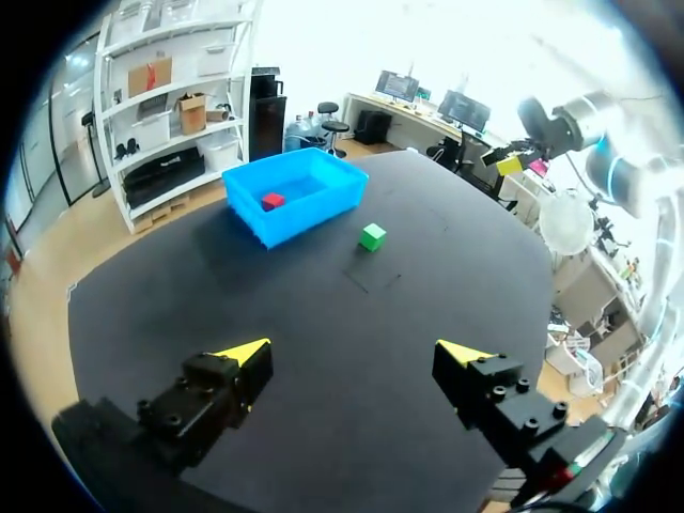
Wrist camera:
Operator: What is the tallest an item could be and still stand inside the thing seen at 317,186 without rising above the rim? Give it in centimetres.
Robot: 6.6
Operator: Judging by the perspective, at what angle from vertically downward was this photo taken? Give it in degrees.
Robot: 44
